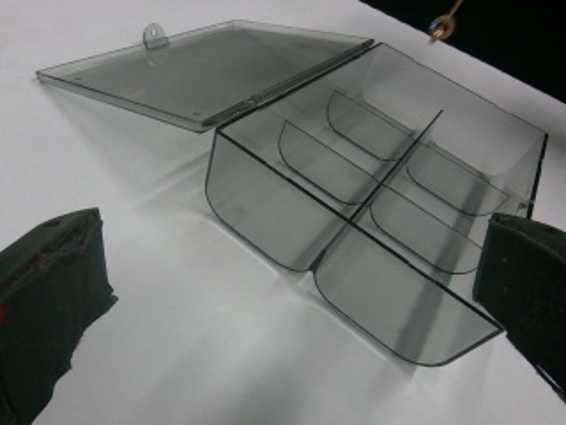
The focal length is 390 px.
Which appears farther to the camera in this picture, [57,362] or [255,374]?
[255,374]

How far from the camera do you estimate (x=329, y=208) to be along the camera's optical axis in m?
0.138

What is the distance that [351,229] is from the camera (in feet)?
0.447

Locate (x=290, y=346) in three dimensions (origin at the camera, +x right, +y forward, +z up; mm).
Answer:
(3, 147, -51)

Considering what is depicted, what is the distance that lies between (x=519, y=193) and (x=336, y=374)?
14.3 centimetres

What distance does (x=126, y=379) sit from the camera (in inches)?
4.75

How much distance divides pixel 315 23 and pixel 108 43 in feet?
0.728

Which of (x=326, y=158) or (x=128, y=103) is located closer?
(x=128, y=103)

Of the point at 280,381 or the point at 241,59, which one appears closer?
the point at 280,381

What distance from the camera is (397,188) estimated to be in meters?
0.236

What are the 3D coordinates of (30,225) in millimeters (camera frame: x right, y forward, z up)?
(-101, 146, -5)

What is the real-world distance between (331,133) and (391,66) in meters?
0.072

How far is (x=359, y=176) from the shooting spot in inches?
9.12

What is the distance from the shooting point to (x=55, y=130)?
185mm

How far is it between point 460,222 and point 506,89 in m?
0.272

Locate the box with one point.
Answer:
(374, 204)

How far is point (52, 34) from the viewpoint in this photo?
241 millimetres

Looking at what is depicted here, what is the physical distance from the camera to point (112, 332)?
0.424 feet
